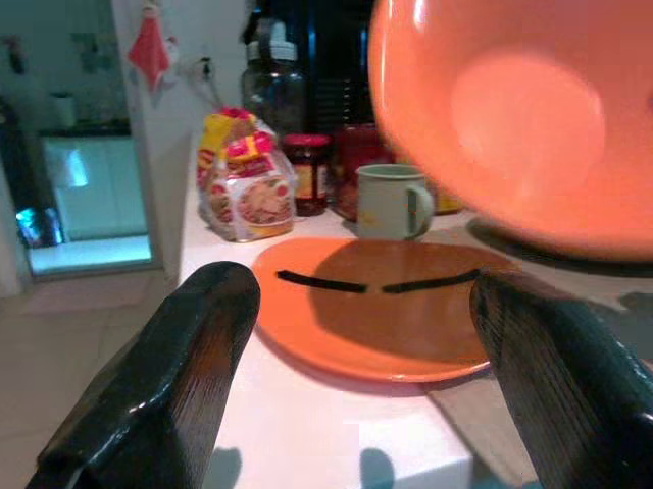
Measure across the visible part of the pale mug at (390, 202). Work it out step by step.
Physical size ≈ 8.6 cm
Opposite edges: (358, 202), (434, 202)
Apparent size = 434 - 358 = 76 px
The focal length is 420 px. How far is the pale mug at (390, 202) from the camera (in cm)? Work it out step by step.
Depth = focal length * physical size / apparent size = 420 * 8.6 / 76 = 47.5 cm
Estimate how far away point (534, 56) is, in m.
0.226
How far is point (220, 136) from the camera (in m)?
0.509
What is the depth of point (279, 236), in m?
0.496
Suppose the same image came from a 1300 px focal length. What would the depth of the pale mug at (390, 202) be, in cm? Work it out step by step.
Depth = focal length * physical size / apparent size = 1300 * 8.6 / 76 = 147.1 cm
